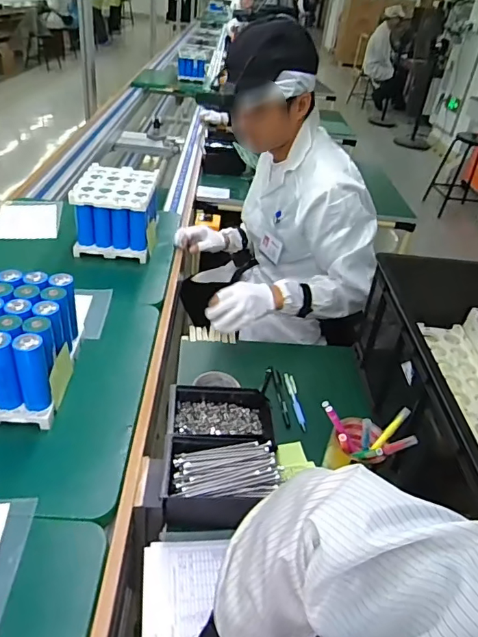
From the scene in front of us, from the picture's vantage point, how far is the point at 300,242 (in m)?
1.10

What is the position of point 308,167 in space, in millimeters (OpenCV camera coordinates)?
(150, -327, 1027)

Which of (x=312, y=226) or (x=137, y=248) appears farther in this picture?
(x=137, y=248)

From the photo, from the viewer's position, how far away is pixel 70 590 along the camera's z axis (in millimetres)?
571

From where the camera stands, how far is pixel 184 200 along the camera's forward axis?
1.62m

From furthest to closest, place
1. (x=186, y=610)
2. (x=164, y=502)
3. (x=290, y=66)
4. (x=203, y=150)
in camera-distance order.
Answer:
1. (x=203, y=150)
2. (x=290, y=66)
3. (x=164, y=502)
4. (x=186, y=610)

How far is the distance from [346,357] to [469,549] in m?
0.73

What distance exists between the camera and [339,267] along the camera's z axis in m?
1.06

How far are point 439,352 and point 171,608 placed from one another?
2.136 feet

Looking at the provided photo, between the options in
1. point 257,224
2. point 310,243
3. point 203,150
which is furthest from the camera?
point 203,150

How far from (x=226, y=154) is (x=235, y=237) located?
76.1 centimetres

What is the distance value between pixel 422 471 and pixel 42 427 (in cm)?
59.4

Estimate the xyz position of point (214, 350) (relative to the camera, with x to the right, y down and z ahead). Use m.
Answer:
(-0.053, 0.068, 1.023)

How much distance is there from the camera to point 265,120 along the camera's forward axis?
1.01 m

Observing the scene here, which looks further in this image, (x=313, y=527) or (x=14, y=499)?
(x=14, y=499)

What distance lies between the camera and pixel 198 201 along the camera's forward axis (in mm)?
1791

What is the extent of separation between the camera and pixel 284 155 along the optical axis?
1132 mm

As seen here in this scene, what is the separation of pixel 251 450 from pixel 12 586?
339 millimetres

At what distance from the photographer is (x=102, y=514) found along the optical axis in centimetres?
64.5

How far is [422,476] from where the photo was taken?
0.76 m

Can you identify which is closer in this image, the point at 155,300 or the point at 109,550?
the point at 109,550

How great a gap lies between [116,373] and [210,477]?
0.28 m

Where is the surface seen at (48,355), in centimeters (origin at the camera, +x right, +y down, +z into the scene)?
(-28.8, 5.6, 72.5)
